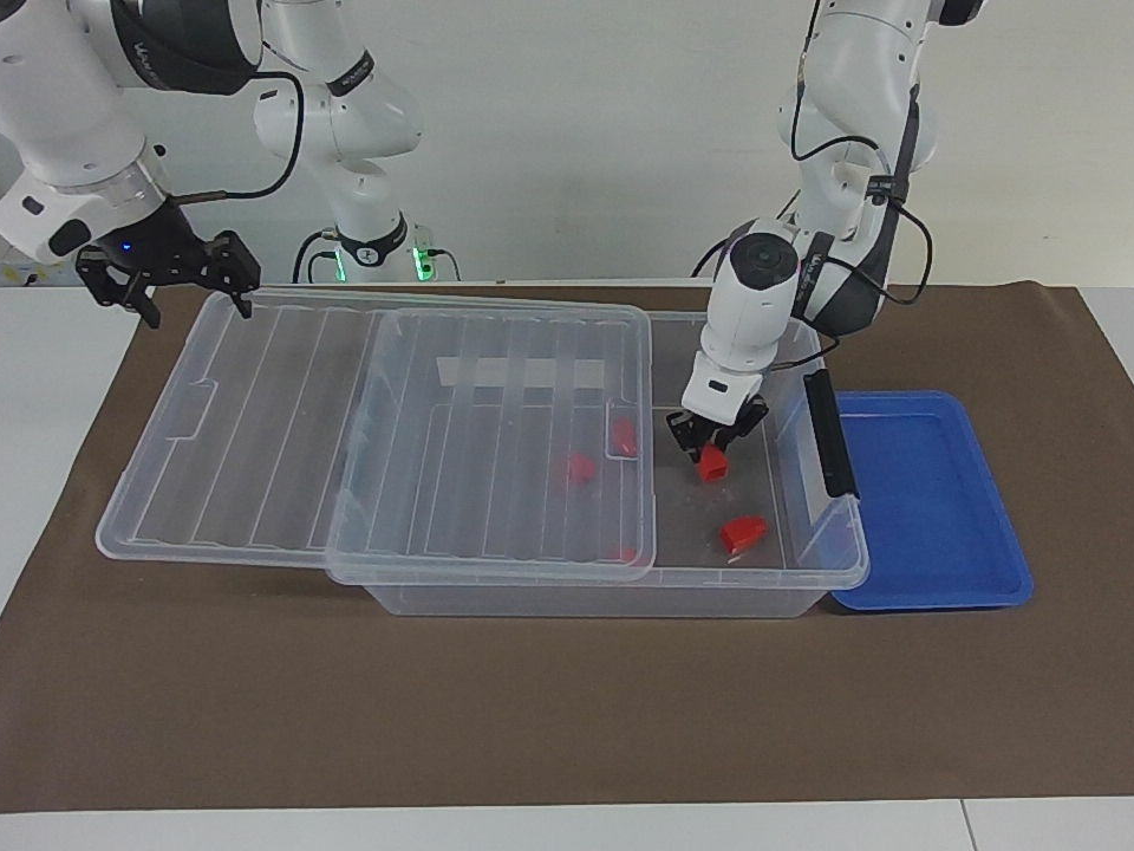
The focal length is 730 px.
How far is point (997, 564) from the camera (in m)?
0.95
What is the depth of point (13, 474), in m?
1.01
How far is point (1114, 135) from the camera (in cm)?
175.5
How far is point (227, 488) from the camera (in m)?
0.79
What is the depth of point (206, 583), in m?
0.92
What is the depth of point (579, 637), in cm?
89.4
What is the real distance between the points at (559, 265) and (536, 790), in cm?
150.3
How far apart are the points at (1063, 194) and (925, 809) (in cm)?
174.3
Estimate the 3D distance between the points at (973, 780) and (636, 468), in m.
0.51
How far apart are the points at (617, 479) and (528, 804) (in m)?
0.36
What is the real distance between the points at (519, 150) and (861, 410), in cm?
108.2
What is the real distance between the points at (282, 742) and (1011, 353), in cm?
118.4
